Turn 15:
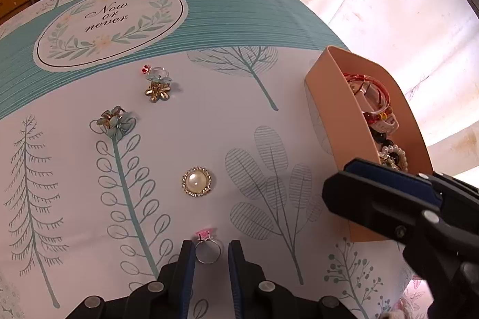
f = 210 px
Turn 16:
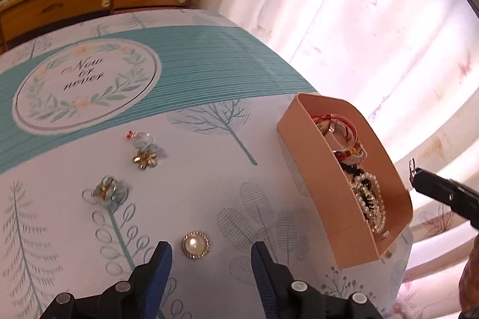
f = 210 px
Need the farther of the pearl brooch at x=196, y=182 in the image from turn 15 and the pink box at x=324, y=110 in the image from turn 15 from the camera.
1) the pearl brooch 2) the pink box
2) the pink box
